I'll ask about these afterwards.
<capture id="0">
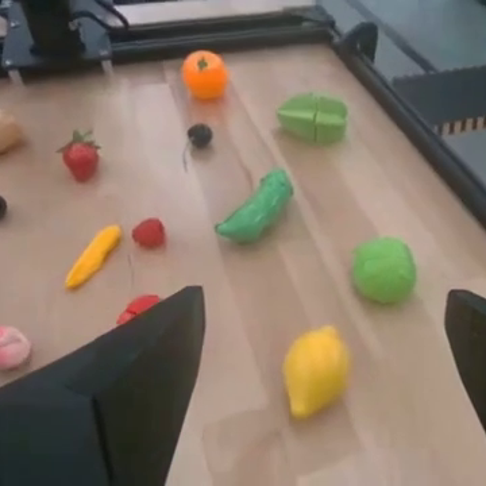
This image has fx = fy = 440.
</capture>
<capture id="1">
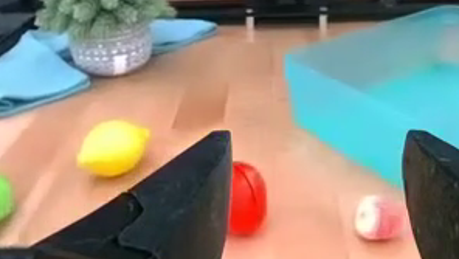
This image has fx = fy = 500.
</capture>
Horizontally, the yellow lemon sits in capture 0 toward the right.
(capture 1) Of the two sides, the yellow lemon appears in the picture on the left.
